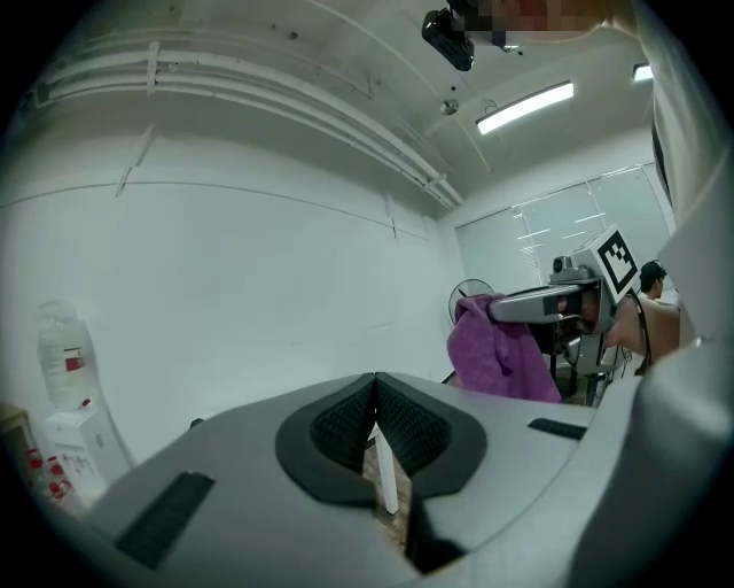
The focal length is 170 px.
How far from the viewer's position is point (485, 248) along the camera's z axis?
95.25 inches

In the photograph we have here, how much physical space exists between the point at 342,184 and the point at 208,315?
1.629 metres

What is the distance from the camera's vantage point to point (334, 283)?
4.424ft

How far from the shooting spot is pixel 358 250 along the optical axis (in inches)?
62.11

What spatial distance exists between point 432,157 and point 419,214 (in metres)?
1.055

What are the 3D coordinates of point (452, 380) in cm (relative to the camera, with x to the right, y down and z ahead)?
(122.7, 132.3, 223.1)

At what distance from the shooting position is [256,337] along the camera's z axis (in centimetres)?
91.7

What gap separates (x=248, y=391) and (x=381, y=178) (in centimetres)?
263.4

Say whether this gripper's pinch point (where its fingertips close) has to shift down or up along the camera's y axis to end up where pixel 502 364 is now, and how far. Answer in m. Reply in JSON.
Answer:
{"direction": "down", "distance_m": 0.029}

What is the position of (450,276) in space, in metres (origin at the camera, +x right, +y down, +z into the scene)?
(1.398, -0.245, 2.810)

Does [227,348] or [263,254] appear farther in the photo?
[263,254]

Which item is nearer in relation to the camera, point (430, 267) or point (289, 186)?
point (289, 186)

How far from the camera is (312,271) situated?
1.245 metres

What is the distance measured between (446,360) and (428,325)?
0.677 metres

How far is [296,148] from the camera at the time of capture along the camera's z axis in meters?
1.326

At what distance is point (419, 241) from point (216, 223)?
2282mm

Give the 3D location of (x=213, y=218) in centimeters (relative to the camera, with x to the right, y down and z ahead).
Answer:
(-97.4, -45.2, 83.2)

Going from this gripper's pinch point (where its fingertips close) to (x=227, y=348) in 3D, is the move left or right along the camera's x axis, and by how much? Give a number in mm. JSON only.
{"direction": "left", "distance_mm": 805}

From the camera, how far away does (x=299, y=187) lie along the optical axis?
4.231 feet

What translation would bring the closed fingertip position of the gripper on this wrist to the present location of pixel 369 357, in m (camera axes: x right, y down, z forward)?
(0.003, 0.523, 1.318)

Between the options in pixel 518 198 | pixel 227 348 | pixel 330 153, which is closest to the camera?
pixel 227 348

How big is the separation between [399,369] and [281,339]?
45.81 inches

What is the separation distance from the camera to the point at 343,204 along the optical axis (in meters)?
1.569

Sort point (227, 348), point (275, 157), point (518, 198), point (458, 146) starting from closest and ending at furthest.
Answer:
1. point (227, 348)
2. point (275, 157)
3. point (518, 198)
4. point (458, 146)

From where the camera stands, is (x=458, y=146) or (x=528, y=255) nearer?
(x=528, y=255)

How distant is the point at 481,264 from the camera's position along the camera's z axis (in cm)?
249.1

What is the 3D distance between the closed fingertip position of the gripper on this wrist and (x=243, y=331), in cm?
108.1
